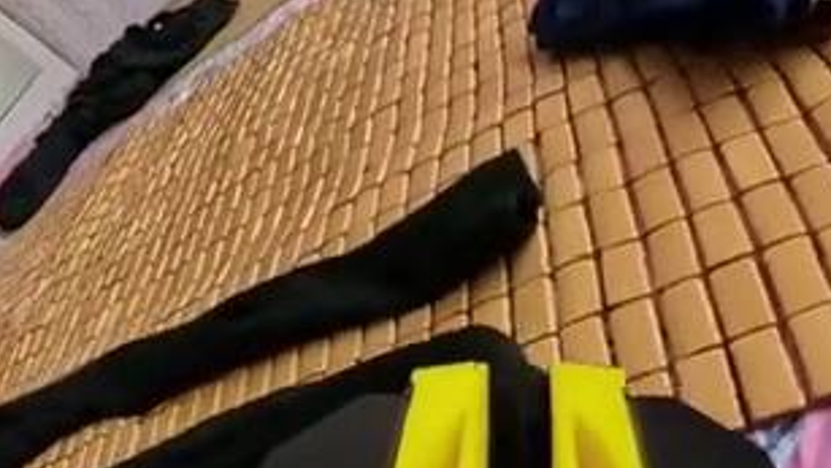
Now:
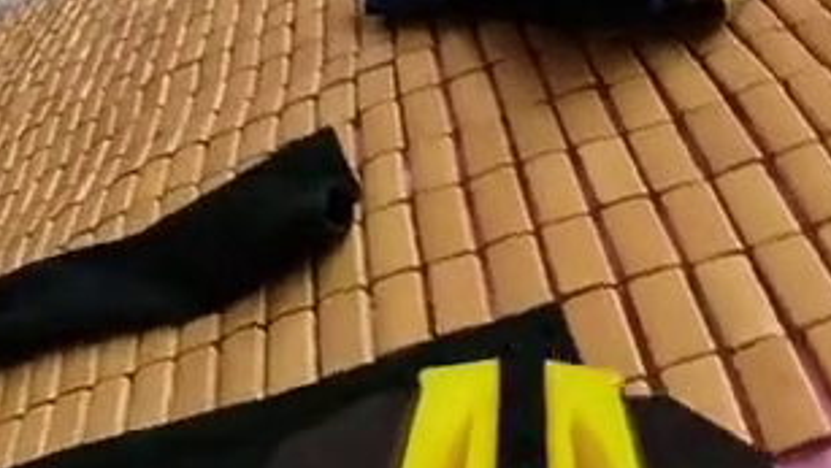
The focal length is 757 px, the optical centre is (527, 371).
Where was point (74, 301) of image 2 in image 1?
[305, 305]
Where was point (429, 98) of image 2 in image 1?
[596, 116]
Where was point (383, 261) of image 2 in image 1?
[563, 252]
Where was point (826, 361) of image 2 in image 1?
out of view
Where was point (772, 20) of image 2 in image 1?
out of view
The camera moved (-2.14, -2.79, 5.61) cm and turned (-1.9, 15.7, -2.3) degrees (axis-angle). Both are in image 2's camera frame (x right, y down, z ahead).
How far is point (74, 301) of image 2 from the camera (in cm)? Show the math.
In image 1: (305, 305)
Lens distortion: too large to triangulate
Depth ≈ 33.7 cm
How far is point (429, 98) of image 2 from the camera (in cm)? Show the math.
In image 1: (596, 116)
Lens distortion: too large to triangulate
Depth ≈ 36.5 cm
